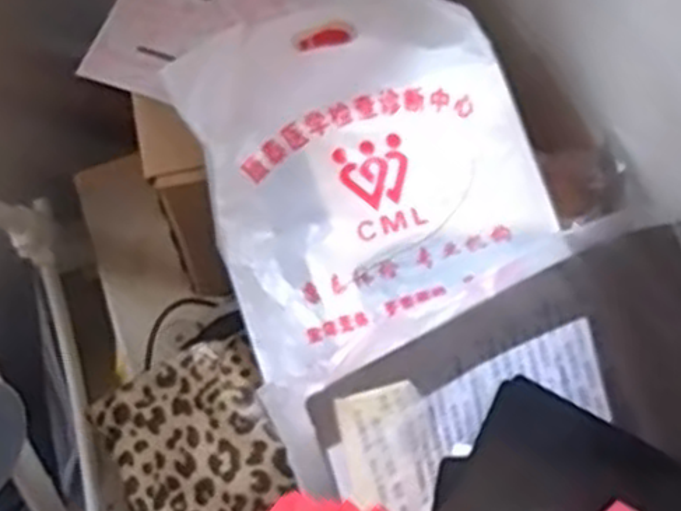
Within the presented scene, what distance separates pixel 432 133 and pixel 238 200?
0.668ft

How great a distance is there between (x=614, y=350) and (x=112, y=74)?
0.59m

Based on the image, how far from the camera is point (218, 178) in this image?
91.8cm

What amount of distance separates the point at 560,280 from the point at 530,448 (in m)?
0.16

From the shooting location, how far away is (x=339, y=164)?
93.1 cm

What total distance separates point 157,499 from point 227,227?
25.3cm

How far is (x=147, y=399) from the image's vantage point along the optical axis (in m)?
0.90

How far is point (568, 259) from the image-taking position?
915mm

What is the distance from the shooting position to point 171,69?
3.140 feet

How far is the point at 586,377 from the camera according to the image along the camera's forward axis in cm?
93.8

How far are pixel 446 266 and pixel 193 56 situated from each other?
32.7 centimetres

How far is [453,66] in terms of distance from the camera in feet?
3.16

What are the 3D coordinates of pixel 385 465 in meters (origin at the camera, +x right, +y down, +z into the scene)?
(0.039, 0.178, 0.828)

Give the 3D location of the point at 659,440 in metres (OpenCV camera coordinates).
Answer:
(0.312, 0.180, 0.939)

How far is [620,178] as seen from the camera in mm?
989

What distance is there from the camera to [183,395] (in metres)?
0.90

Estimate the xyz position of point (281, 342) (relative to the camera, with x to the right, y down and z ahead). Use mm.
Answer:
(-53, 79, 889)
